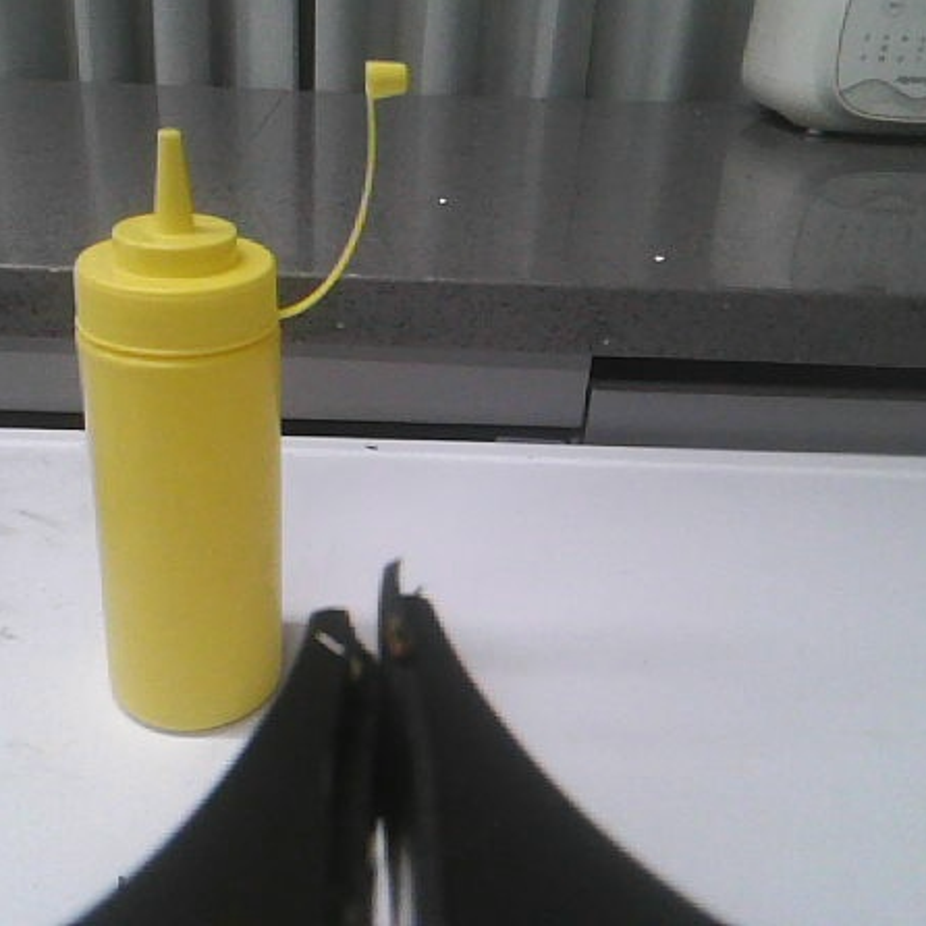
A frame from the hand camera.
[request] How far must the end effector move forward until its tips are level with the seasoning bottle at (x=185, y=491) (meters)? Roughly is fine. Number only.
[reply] 0.19
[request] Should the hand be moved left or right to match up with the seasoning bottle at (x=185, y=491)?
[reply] left
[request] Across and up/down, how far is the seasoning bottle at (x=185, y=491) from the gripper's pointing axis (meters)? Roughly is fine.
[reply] left: 0.06 and down: 0.06
